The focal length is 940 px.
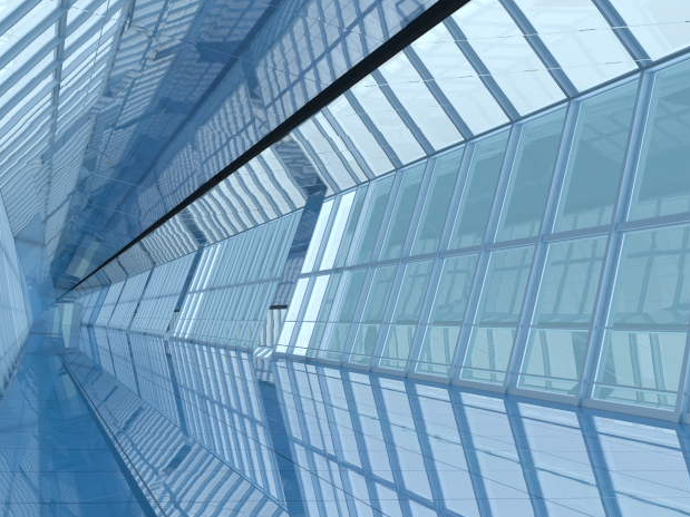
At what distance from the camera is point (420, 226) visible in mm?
39575

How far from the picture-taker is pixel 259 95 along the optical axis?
12.2m

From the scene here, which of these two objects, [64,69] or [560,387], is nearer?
[64,69]

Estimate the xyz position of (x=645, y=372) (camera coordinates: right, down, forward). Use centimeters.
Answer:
(1195, 427, 4023)

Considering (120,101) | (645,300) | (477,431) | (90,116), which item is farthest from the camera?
(645,300)

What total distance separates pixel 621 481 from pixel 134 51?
7813mm

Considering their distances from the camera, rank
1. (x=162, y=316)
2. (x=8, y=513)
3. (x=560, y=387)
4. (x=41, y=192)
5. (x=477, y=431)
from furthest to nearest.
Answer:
(x=162, y=316) → (x=560, y=387) → (x=41, y=192) → (x=477, y=431) → (x=8, y=513)

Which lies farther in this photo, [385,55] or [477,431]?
[385,55]

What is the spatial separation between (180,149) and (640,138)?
26.3 feet

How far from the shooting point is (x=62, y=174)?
23.1 m

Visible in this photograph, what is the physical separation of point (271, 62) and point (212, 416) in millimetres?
3929

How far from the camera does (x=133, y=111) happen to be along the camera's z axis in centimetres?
1481

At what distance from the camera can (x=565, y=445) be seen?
8090 millimetres

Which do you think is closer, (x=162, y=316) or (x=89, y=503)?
(x=89, y=503)

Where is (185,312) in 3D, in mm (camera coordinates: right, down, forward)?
(-6930, 2191, 42698)

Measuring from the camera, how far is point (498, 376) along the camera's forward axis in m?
36.7

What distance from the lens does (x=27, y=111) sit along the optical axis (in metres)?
16.6

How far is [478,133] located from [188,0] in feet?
31.5

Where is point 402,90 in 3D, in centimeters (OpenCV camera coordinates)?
(75, -212, 1202)

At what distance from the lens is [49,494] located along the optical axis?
195 inches

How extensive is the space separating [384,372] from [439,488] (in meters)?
13.9

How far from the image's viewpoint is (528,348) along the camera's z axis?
37.3 meters

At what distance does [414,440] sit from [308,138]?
792cm
